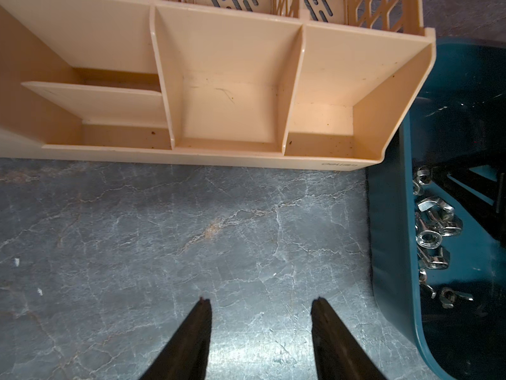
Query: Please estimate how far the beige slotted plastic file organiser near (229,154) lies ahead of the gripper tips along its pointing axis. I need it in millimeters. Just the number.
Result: 88
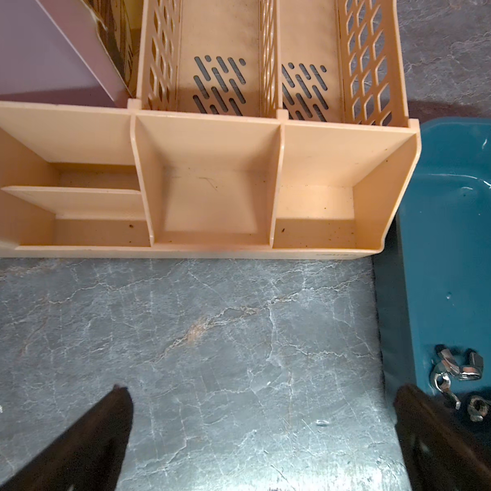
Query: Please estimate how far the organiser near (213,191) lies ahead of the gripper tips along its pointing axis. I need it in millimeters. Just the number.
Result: 138
